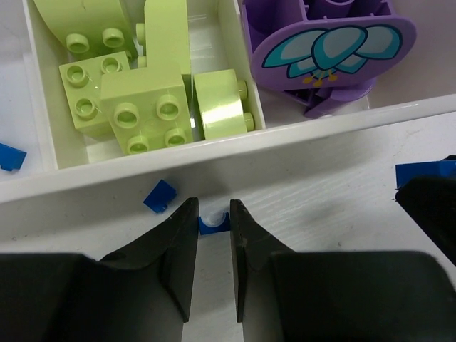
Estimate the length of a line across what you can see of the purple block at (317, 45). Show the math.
Actual span ≈ 6.3 cm
Edges: (247, 45), (412, 45)
Span in pixels = 412 − 247 = 165 px
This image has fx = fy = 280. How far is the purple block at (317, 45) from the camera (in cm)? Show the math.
Distance from the camera = focal length × actual span ÷ span in pixels = 280 × 6.3 ÷ 165 = 10.7 cm
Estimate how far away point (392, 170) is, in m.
0.172
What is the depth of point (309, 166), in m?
0.165
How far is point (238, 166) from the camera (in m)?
0.160
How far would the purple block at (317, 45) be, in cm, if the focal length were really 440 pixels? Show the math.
Distance from the camera = focal length × actual span ÷ span in pixels = 440 × 6.3 ÷ 165 = 16.8 cm
